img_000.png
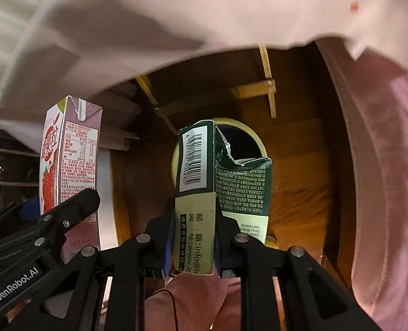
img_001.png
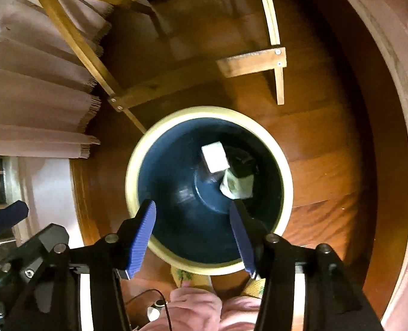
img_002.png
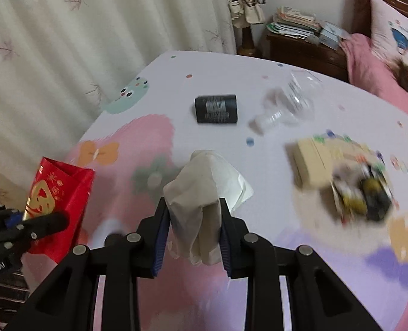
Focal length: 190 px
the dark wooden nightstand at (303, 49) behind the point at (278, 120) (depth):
49.2 cm
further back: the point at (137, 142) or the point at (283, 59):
the point at (283, 59)
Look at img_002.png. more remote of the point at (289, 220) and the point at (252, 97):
the point at (252, 97)
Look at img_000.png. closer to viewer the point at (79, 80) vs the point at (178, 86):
the point at (79, 80)
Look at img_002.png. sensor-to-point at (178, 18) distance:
48.2 cm
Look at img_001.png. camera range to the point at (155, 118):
52.5 cm
